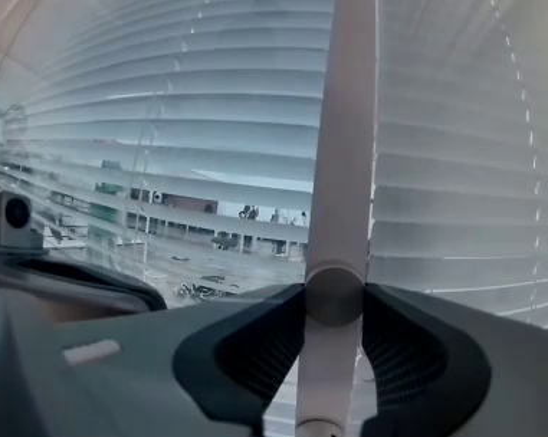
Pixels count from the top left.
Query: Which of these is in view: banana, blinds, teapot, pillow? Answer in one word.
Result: Blinds
Query: Judging from the image, how far is the point @ [332, 295] from the point at [216, 132]? Report lengths in centimetres. Number only.
Result: 14.4
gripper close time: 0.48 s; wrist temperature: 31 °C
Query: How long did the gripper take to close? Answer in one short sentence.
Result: The gripper took 0.48 s to close.
Query: The point at [430, 144] is how far from the point at [184, 247]? Report lengths in centimetres. Number only.
Result: 20.2
Query: Tell me the distance from the viewpoint to the point at [406, 53]. Report lengths in centimetres. Number only.
Result: 11.3
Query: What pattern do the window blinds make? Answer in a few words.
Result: Horizontal parallel stripes
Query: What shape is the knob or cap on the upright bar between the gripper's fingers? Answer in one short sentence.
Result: It is round.
Query: camera to the point @ [332, 295] distance pls
Report lengths in centimetres. Number only.
Result: 10.2
